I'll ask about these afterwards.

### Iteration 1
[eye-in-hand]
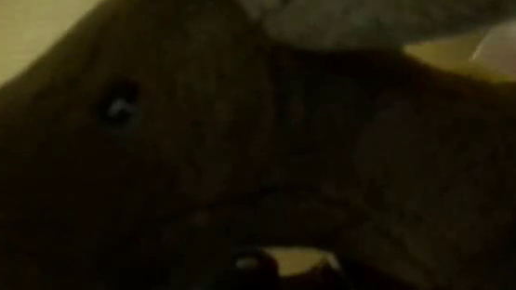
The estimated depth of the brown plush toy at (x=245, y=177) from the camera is 10.7 cm.
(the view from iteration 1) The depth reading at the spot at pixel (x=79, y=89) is 10.7 cm.

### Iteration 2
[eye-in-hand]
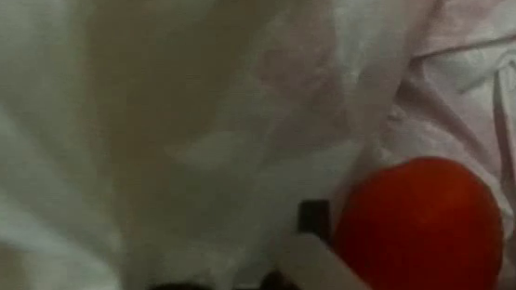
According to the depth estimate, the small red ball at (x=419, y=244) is 16.8 cm from the camera.
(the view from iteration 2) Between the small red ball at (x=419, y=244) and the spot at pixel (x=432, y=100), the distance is 4.6 cm.
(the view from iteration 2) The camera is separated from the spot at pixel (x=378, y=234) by 17.0 cm.
